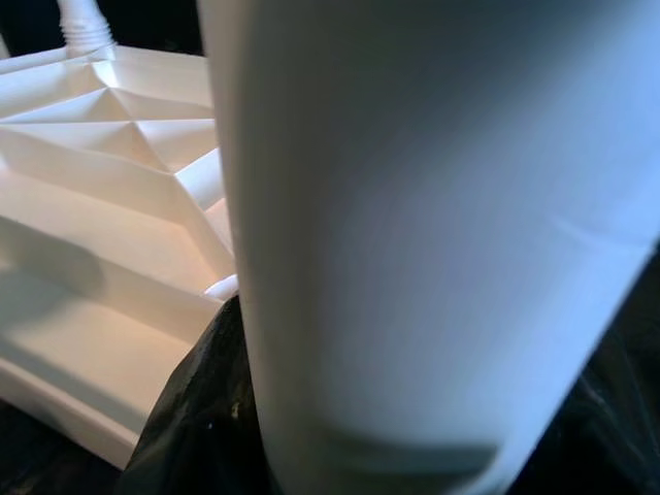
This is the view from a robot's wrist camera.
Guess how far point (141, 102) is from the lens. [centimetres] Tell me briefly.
Around 29.8 cm.
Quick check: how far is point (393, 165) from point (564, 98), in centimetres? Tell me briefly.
They're about 1.9 cm apart.
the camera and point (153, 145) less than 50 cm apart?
Yes
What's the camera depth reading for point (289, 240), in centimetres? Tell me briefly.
Estimated at 5.2 cm.
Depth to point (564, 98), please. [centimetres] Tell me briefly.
The depth is 4.2 cm.
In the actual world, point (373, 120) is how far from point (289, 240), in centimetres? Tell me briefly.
Just about 1.8 cm.
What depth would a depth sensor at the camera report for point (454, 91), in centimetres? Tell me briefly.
Point (454, 91) sits about 4.2 cm away.
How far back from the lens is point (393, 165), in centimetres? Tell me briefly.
Around 4.6 cm.
